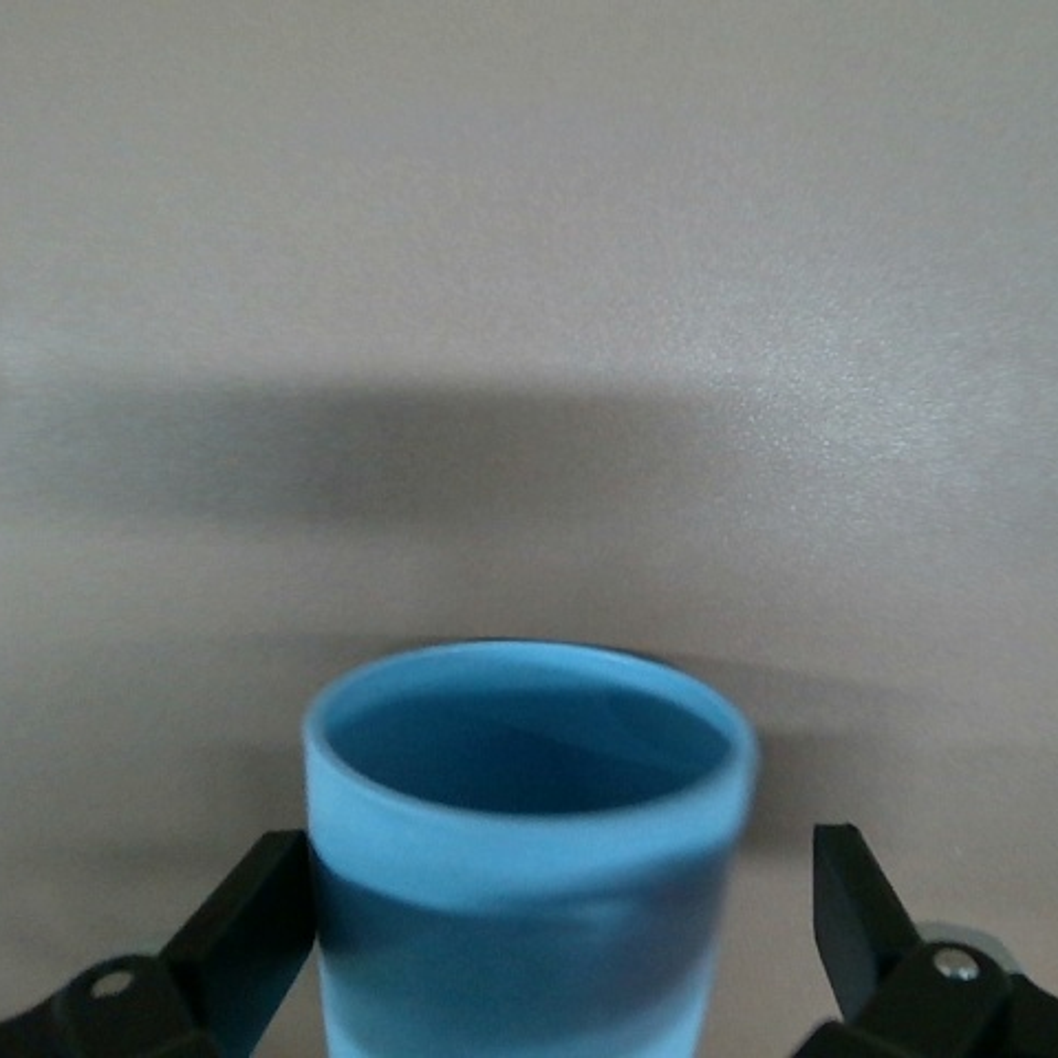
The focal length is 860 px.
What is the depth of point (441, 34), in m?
0.179
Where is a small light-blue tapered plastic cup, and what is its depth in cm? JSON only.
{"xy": [567, 909], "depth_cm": 12.6}
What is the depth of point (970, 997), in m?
0.098
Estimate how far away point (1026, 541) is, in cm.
18.8
